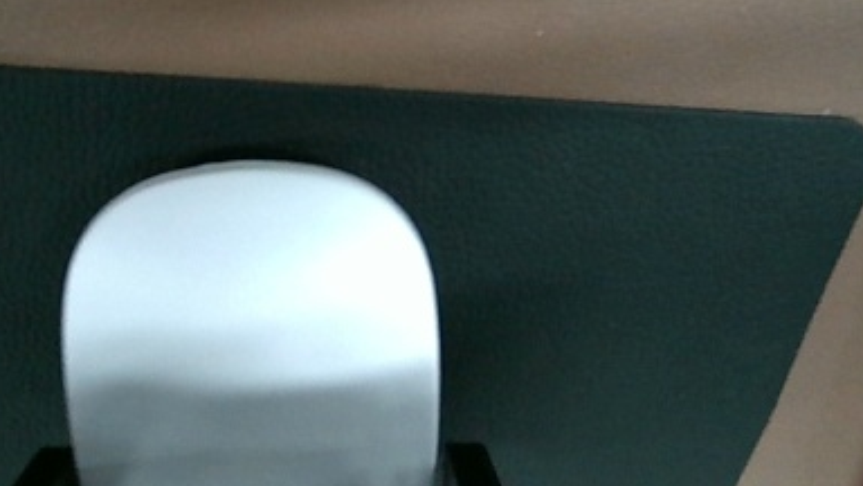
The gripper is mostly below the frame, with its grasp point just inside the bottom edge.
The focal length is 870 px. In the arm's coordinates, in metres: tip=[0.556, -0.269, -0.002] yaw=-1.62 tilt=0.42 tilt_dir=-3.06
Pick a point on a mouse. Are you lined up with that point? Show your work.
Mouse: pixel (255, 349)
Spot straight below the gripper: (264, 481)
Gap right in the image ≈ 0.001 m
Gap up in the image ≈ 0.043 m
Image right, in the arm's axes = (cos(yaw), sin(yaw)) = (cos(-1.62), sin(-1.62)) = (-0.049, -0.999)
Image up, in the arm's axes = (-sin(yaw), cos(yaw)) = (0.999, -0.049)
Move = gap right · image right + gap up · image up = 0.001 · (-0.049, -0.999) + 0.043 · (0.999, -0.049) = (0.043, -0.003) m
Target = tip + move = (0.556, -0.269) + (0.043, -0.003) = (0.599, -0.272) m
Length of the move = √(0.043² + (-0.003)²) = 0.043 m
Lined up (within 0.02 m)? 0.043 ≥ 0.02, so no
